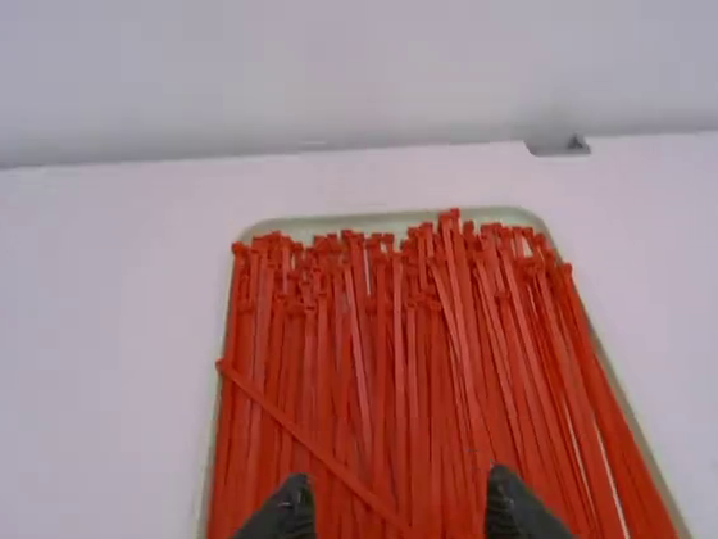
- side offset from the gripper to the pale shallow tray near [387, 220]: 1.0 cm left.
- forward fingertip travel left to the pale shallow tray near [387, 220]: 35.8 cm.
